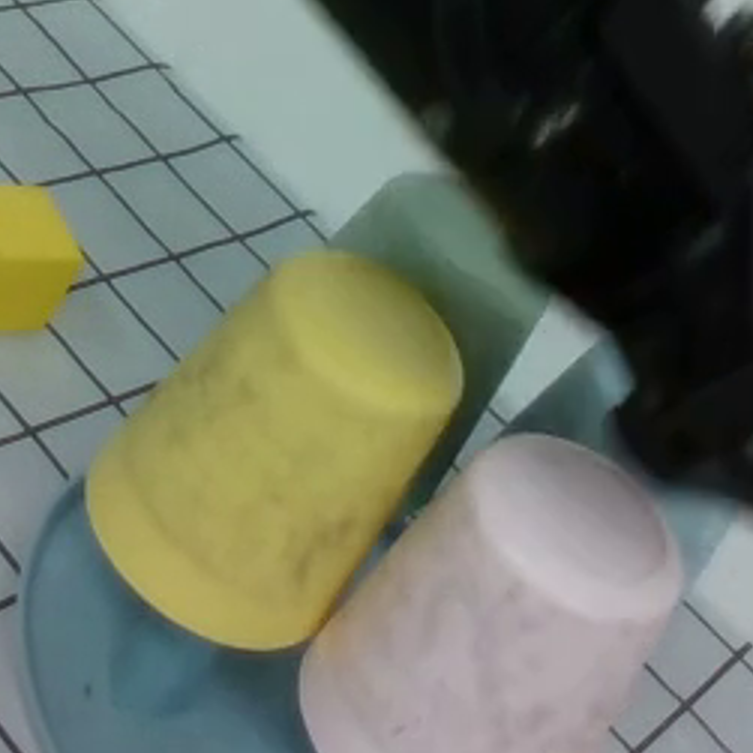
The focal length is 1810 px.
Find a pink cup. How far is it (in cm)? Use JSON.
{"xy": [502, 643], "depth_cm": 36.1}
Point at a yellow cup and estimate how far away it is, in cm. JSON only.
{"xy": [268, 448], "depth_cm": 38.4}
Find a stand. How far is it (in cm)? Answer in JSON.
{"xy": [88, 628], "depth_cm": 46.3}
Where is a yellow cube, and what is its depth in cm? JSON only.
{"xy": [1, 256], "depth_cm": 51.7}
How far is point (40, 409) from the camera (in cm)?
52.5
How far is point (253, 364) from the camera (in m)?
0.388
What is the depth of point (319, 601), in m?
0.403
